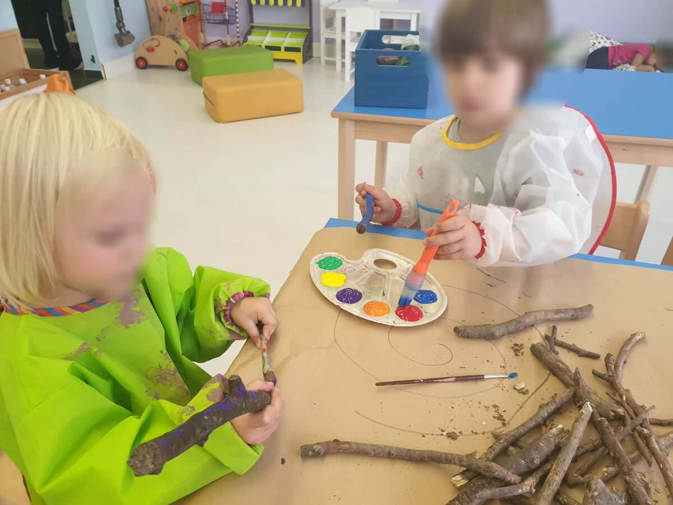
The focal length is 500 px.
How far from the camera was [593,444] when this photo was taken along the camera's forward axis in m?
0.46

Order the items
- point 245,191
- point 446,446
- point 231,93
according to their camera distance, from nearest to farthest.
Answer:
point 446,446 → point 245,191 → point 231,93

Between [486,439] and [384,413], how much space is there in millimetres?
98

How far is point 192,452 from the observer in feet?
1.38

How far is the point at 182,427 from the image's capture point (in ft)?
1.07

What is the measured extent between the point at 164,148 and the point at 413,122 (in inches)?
64.8

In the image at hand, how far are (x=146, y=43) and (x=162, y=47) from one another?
0.11 m

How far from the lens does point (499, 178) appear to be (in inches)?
22.6

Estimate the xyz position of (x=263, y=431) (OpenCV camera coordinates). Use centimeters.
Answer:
(-6, 16, 45)

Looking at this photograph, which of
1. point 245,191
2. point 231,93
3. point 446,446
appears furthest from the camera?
point 231,93

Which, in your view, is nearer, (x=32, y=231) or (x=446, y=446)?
(x=32, y=231)

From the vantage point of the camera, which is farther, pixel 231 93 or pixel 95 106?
pixel 231 93

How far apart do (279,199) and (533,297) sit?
4.84 feet

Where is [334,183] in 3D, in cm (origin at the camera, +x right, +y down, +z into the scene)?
(-1, -30, 214)

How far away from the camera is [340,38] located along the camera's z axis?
132 inches

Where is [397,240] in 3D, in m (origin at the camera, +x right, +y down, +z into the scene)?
(0.09, -0.02, 0.76)

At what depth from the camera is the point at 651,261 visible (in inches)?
65.1

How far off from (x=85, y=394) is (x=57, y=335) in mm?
71

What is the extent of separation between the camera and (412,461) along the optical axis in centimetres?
45

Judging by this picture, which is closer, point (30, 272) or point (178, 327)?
point (30, 272)

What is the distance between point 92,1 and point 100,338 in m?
3.37

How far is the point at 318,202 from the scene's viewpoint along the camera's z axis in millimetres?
1999

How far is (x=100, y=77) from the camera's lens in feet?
11.1
